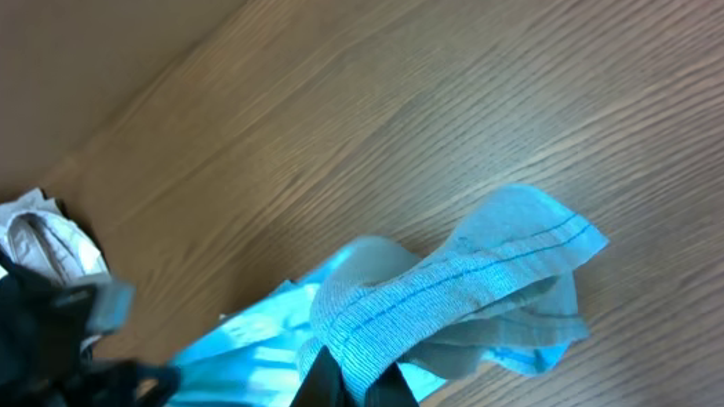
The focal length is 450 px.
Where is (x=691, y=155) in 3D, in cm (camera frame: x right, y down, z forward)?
(29.4, -4.3, 40.2)

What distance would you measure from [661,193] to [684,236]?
0.137 feet

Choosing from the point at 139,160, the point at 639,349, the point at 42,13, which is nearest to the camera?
the point at 639,349

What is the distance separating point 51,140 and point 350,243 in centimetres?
49.4

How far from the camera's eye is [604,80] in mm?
433

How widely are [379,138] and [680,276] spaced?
318mm

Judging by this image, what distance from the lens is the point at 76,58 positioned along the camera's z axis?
54.5 centimetres

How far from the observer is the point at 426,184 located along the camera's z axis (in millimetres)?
489

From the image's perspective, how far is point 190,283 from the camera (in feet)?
1.96

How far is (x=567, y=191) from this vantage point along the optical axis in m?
0.44

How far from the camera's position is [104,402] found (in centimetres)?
29.9

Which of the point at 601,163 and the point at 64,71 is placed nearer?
the point at 601,163

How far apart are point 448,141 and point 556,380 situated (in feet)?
0.85

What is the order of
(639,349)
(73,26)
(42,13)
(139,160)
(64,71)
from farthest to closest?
(139,160)
(64,71)
(73,26)
(42,13)
(639,349)

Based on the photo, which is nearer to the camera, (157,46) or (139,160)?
(157,46)

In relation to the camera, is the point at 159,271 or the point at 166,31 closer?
the point at 166,31

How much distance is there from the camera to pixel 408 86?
50.6 cm

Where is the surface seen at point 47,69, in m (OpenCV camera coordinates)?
(-0.387, -0.164, 0.539)

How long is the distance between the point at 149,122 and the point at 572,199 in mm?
569

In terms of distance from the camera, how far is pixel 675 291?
15.65 inches

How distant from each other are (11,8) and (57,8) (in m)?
0.04

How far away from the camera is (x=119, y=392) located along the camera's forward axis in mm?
301

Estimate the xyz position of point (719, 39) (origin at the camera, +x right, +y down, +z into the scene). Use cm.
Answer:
(31.8, -14.6, 40.2)
